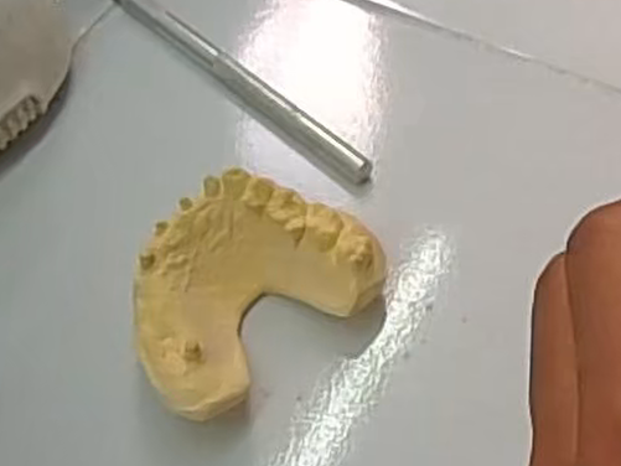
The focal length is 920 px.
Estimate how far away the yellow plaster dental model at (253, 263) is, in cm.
24.6
